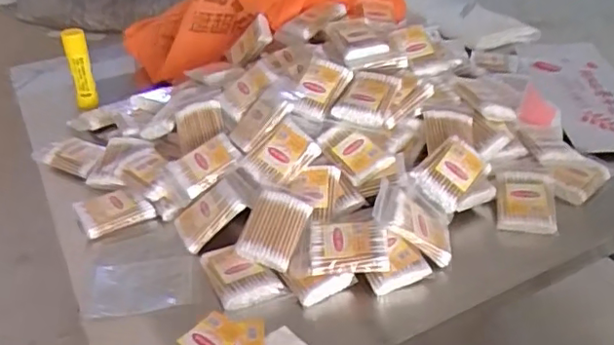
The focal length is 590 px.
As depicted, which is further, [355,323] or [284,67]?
[284,67]

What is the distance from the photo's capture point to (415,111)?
677 mm

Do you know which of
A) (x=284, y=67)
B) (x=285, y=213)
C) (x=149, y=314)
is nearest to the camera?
(x=149, y=314)

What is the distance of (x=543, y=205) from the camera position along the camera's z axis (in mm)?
612

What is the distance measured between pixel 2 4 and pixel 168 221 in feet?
7.575

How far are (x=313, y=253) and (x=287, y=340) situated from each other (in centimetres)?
8.9

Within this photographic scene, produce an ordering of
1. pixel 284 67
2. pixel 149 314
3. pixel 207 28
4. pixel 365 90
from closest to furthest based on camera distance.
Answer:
pixel 149 314 → pixel 365 90 → pixel 284 67 → pixel 207 28

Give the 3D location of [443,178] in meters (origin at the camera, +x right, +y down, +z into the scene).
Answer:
(0.140, 0.006, 0.598)

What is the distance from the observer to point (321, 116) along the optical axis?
649 millimetres

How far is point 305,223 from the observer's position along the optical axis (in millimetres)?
580

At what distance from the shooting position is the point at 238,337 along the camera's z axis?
485 millimetres

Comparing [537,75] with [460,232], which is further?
[537,75]

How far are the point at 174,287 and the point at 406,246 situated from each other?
0.225 m

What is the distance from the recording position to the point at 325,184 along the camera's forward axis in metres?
0.601

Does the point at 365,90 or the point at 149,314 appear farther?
the point at 365,90

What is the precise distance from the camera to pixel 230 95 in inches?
27.48

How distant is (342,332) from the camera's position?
1.715 ft

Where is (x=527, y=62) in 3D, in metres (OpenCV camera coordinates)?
(0.360, -0.179, 0.955)

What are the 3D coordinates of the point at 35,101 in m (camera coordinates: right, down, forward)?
(-0.414, -0.108, 0.893)

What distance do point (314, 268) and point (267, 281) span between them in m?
0.045

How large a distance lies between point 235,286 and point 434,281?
19.1 centimetres

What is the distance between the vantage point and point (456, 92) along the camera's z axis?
2.310 feet

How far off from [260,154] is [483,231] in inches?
10.25
